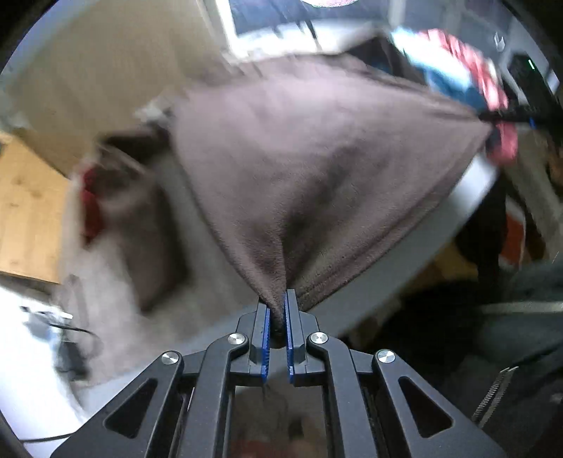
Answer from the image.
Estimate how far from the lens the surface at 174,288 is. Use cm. About 25.1 centimeters.
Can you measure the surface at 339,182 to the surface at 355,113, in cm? About 10.8 centimeters.
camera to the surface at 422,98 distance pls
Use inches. About 8.5 inches.
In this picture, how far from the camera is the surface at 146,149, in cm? About 32.8 centimeters.
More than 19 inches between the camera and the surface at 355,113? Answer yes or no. No.
